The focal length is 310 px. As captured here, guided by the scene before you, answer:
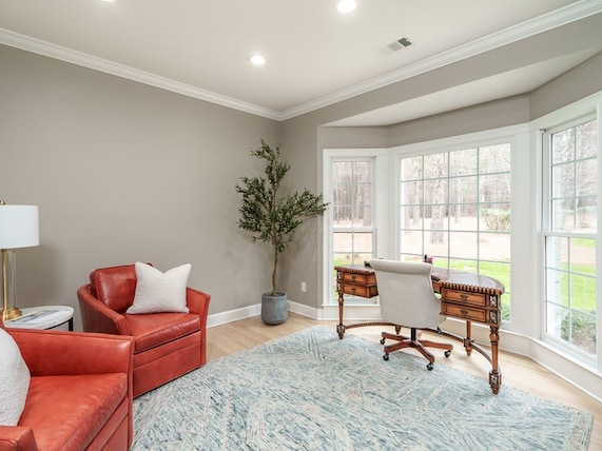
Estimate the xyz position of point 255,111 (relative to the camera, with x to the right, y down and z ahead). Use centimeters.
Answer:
(-60, -152, 413)

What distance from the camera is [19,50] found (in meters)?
2.50

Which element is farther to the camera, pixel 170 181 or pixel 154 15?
pixel 170 181

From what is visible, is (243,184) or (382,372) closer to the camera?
(382,372)

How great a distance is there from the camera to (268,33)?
2487mm

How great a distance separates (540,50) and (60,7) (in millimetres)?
3473

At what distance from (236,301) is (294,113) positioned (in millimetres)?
2615

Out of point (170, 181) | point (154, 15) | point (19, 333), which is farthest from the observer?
point (170, 181)

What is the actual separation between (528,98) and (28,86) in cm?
439

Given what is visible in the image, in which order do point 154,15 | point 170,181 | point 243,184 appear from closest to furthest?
point 154,15
point 170,181
point 243,184

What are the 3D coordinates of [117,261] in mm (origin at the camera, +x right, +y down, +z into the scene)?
(-1800, 356, 3034)

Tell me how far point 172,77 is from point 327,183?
2104 millimetres

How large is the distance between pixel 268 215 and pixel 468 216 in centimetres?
229

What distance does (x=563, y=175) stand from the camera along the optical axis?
2.76 m

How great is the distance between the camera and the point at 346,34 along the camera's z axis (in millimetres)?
2505

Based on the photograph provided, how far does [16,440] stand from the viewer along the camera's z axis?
964mm

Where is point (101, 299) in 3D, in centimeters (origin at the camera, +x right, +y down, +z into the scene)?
(-164, 61, 254)

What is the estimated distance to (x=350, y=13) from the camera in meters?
2.25

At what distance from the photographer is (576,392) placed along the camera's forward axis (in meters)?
2.37

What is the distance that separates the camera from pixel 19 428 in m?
1.01

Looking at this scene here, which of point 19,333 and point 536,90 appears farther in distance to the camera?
point 536,90

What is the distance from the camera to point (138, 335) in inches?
85.8

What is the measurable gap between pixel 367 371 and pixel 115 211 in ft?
9.05
